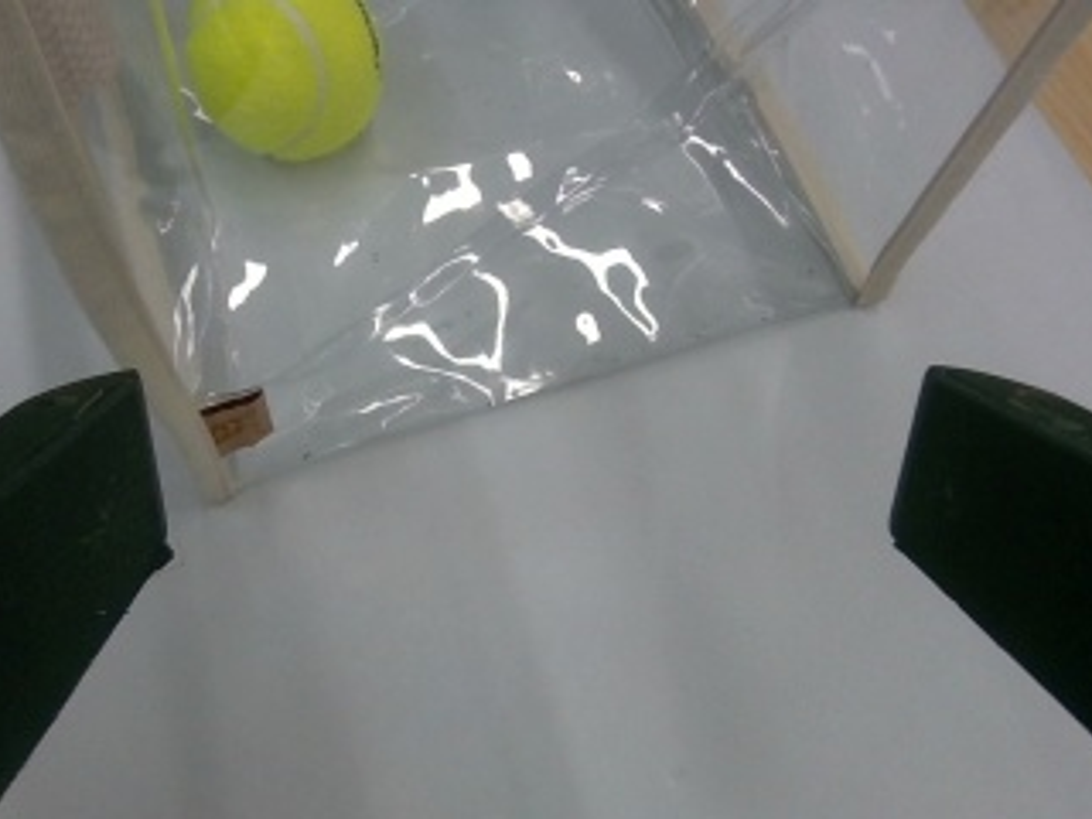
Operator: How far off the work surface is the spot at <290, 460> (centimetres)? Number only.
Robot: 0.0
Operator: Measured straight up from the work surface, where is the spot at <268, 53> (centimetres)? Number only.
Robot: 5.6
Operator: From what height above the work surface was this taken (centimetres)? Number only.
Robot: 24.0
